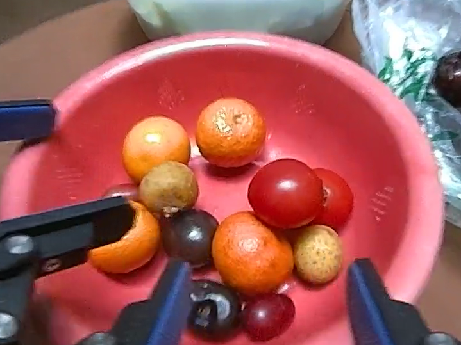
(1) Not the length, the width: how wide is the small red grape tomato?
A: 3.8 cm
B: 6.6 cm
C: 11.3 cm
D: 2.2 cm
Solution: D
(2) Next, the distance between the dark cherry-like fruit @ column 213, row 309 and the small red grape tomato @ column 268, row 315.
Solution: 2.3 cm
